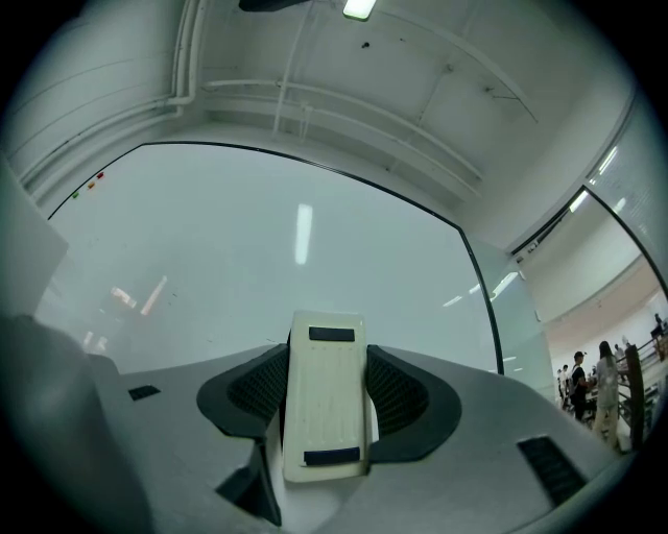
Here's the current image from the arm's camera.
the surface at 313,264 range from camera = 17.3 cm
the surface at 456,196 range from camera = 166.0 cm
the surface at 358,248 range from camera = 20.2 cm
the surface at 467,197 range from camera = 153.5 cm
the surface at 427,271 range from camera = 21.4 cm
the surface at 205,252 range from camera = 14.1 cm
